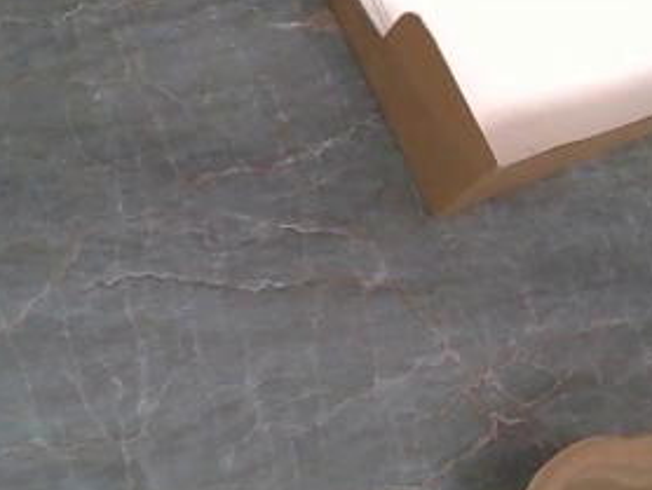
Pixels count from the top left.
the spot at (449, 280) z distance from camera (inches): 13.4
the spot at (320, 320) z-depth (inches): 12.8
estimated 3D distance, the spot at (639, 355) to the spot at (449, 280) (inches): 3.2
